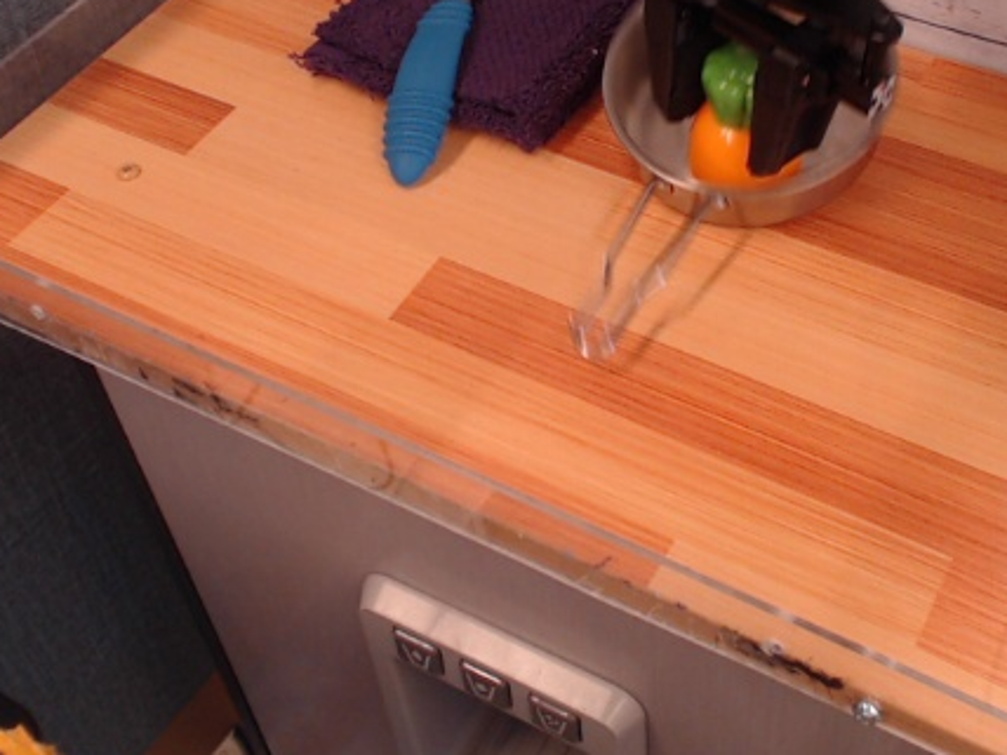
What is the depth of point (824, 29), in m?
0.411
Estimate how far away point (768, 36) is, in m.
0.423
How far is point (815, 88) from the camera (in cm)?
41.7
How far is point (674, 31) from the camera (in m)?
0.439
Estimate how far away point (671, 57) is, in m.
0.445
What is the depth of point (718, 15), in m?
0.434
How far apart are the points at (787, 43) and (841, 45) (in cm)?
1.7
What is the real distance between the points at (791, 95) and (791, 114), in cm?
0.7
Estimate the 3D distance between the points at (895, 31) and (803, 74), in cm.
3.0
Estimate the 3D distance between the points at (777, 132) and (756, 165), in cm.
2.0
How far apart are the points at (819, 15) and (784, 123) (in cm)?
3.8
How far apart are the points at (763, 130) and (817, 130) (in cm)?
2.5
